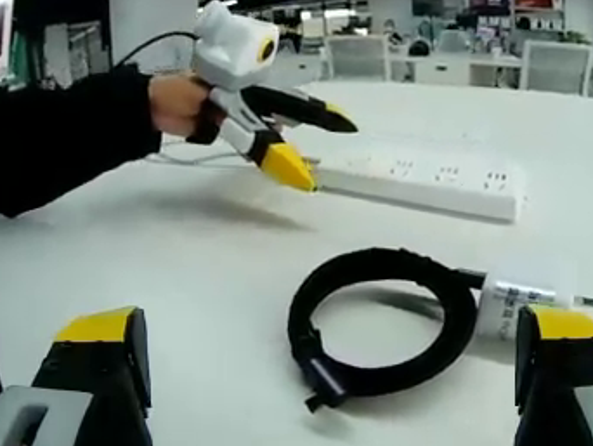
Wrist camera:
<question>In this picture, how far from the camera is point [89, 360]?</question>
<answer>Around 8.3 centimeters.</answer>
<question>I want to know how far point [417, 58] is from the camera.</question>
<answer>It's about 244.9 centimeters away.</answer>
<question>Which is the more faraway one, point [198, 365] or point [318, 68]?</question>
<answer>Point [318, 68] is more distant.</answer>
<question>is point [392, 21] further away than 1000 centimeters from cam
True or false?</question>
<answer>False</answer>
<question>Looking at this photo, would you say point [45, 304] is nearer to the camera than point [233, 37]? True or false?</question>
<answer>True</answer>
<question>I'm wondering how far point [392, 21] is from point [45, 304].</question>
<answer>~590.7 centimeters</answer>
